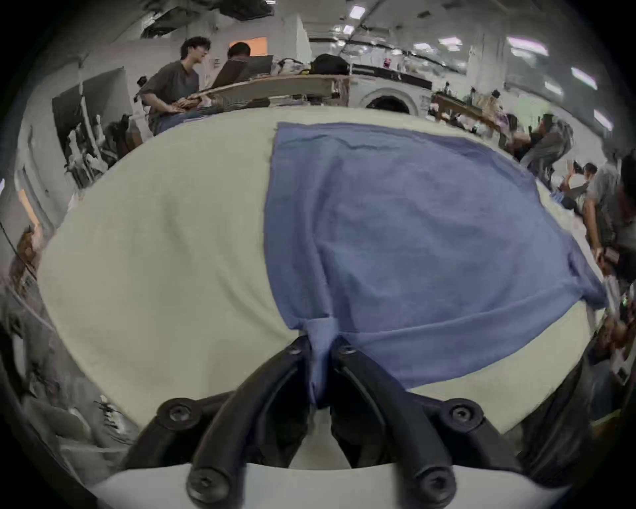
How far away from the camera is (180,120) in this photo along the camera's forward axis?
826 millimetres

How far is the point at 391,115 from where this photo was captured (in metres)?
0.64

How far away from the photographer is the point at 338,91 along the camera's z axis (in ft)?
3.06

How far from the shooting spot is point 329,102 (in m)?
1.04

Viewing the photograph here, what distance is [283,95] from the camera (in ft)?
3.10

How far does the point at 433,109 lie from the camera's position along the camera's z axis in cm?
93.6
